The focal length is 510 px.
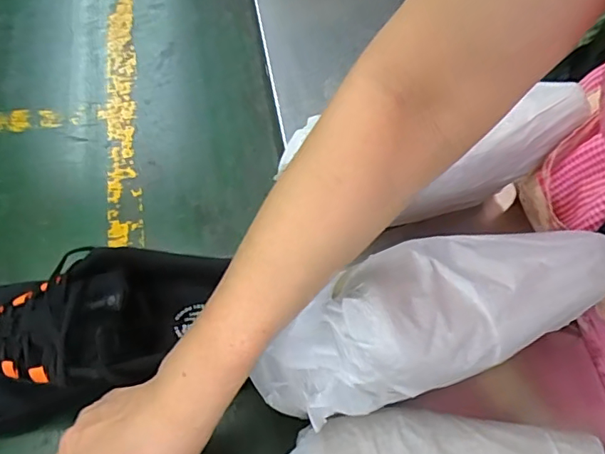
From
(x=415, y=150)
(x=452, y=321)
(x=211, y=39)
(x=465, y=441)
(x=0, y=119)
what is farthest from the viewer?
(x=211, y=39)

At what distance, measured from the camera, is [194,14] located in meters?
0.662

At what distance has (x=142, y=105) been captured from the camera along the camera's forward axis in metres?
0.599

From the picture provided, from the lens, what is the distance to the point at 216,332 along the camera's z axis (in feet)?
0.886

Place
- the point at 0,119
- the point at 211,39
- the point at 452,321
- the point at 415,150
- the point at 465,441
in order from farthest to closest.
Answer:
1. the point at 211,39
2. the point at 0,119
3. the point at 465,441
4. the point at 452,321
5. the point at 415,150

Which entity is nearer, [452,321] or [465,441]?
[452,321]

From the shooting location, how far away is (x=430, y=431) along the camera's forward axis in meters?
0.361

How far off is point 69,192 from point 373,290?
14.79 inches

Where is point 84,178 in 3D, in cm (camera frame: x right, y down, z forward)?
(-23.7, -5.3, 54.8)

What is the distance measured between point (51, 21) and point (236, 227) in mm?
398

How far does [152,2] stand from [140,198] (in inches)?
12.35

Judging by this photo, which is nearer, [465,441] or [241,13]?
[465,441]

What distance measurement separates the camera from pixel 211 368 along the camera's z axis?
10.53 inches

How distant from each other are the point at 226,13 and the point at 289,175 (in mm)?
481

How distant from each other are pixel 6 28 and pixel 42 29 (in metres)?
0.051

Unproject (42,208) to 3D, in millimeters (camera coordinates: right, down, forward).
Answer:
(-272, -19, 526)

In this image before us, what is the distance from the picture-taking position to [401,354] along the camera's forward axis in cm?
30.0

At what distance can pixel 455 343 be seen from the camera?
0.316 m

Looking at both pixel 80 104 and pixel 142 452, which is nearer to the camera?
pixel 142 452

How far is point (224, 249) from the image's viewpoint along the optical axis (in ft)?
1.750

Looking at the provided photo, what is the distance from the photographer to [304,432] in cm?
36.8

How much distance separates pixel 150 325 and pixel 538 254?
304 millimetres

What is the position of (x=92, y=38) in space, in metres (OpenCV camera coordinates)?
(-0.270, -0.243, 0.649)
